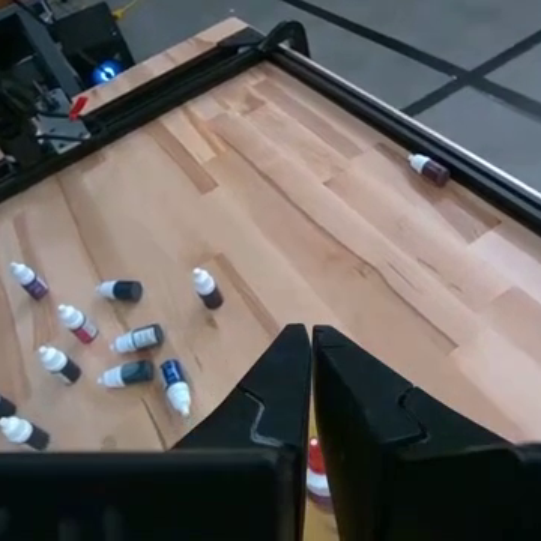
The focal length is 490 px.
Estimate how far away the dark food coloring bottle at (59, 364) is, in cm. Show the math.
Physical size ≈ 4.4 cm
Endpoints: (39, 348), (76, 379)
Size in pixels = √((76 - 39)² + (379 - 348)²) = 48 px
Depth = focal length · physical size / size in pixels = 490 · 4.4 / 48 = 44.9 cm
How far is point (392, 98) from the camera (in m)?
2.029
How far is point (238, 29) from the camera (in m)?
0.802
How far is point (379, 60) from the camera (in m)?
2.235
